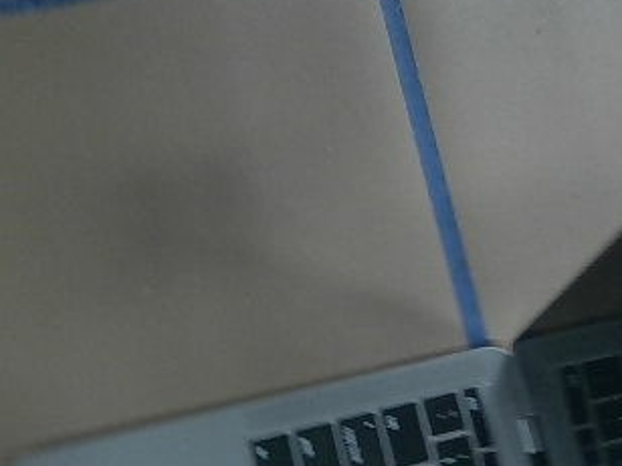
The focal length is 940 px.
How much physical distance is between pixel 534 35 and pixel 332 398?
20.8cm

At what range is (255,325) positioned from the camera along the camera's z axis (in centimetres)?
41.3

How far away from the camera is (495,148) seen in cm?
44.7

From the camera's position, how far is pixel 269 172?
436mm

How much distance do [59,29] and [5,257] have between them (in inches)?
4.31

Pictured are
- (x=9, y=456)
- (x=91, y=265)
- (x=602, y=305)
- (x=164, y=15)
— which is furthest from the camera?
(x=164, y=15)

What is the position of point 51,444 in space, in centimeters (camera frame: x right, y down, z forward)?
(-10.6, 8.7, 39.2)

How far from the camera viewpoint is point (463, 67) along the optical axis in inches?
18.10

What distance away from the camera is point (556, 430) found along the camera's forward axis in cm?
39.7

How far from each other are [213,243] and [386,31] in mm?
135

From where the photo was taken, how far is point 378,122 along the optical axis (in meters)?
0.448

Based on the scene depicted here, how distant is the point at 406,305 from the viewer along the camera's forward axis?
0.420m

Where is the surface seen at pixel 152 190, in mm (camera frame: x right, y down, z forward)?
(-69, -18, 430)

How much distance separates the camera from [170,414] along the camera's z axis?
399 mm

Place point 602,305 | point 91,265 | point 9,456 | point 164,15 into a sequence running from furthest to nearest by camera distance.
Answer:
point 164,15
point 91,265
point 9,456
point 602,305

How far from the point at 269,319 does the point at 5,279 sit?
111 millimetres

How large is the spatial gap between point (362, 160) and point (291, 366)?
102 mm

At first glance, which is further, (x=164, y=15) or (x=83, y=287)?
(x=164, y=15)

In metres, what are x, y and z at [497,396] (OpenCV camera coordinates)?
(0.082, 0.072, 0.403)

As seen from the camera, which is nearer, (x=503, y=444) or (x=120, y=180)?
(x=503, y=444)

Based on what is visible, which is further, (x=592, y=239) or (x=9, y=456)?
(x=592, y=239)

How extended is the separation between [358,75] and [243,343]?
0.460 feet

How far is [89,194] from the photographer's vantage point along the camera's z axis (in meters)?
0.428
